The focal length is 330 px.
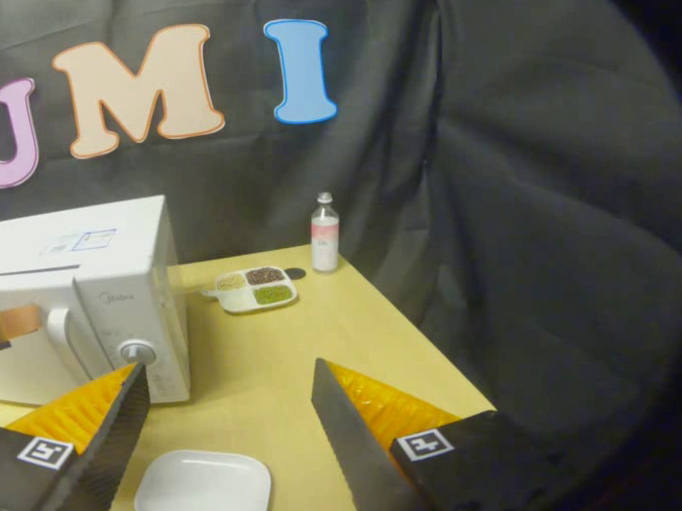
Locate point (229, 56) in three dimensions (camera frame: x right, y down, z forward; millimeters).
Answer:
(-201, -491, 545)

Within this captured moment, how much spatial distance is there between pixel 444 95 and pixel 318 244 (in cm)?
58.4

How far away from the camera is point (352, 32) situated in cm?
63.4

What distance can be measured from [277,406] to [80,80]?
79.6 centimetres

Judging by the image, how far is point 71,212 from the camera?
1.243 feet

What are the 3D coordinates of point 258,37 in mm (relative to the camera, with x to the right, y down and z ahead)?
(-132, -549, 550)

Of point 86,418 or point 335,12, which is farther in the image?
point 335,12

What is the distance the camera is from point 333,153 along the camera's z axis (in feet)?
2.469

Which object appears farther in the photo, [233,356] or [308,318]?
[308,318]

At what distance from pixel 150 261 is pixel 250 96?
21.00 inches

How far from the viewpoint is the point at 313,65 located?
0.634 m

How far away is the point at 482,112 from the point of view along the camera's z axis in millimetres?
674

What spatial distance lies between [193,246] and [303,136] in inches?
15.86

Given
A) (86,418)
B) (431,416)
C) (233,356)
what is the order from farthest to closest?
(233,356) → (431,416) → (86,418)

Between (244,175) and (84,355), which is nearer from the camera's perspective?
(84,355)

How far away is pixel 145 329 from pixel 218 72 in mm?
611

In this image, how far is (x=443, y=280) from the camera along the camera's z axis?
0.964 m

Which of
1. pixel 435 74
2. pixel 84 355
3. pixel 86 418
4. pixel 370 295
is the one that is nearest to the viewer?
pixel 86 418

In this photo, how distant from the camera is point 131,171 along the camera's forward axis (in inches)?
22.27

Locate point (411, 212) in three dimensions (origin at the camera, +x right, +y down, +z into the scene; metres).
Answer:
(0.211, -0.136, 0.924)

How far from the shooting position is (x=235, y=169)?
2.210 feet

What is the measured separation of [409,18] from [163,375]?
103.4cm

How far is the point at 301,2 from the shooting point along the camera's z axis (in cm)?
54.6
